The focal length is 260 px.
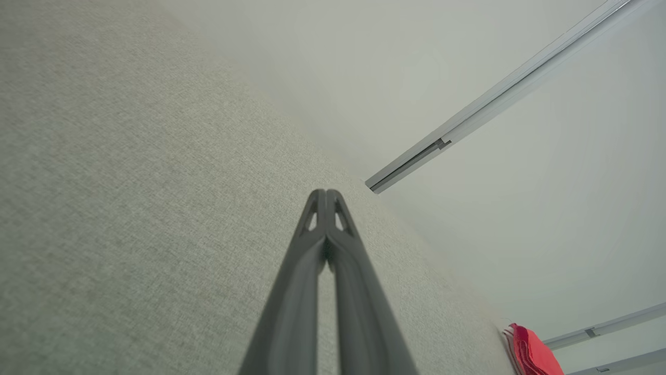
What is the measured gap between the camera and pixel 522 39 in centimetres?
56.2

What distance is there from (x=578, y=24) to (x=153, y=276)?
847 millimetres

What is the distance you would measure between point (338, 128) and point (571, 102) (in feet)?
1.92

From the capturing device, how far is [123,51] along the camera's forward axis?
9.26 inches

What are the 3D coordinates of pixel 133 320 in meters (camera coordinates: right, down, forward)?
(-0.104, 0.075, 0.129)

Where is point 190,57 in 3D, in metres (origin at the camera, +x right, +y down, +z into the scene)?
(-0.177, -0.150, 0.314)

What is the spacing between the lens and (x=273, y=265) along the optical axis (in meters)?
0.21

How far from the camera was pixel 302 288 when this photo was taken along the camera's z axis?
2.49 inches

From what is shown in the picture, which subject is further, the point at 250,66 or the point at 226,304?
the point at 250,66

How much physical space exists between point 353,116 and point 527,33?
435 mm

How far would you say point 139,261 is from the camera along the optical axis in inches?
5.68

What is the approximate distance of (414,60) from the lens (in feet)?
2.02

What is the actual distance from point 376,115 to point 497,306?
0.91 m

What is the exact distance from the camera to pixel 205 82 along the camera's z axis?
299 mm

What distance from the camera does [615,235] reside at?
2.494 feet

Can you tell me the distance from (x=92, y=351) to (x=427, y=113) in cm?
71.5

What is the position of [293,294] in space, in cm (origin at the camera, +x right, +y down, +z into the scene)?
(-0.9, 2.8, 6.0)

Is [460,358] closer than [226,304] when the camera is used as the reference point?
No

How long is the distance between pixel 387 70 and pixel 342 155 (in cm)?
26.3

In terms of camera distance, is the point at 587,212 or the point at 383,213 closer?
the point at 383,213

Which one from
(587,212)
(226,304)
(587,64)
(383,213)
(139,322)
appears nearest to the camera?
(139,322)

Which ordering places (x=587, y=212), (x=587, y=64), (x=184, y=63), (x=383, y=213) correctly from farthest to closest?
(x=587, y=212)
(x=587, y=64)
(x=383, y=213)
(x=184, y=63)

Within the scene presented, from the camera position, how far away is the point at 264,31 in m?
0.63
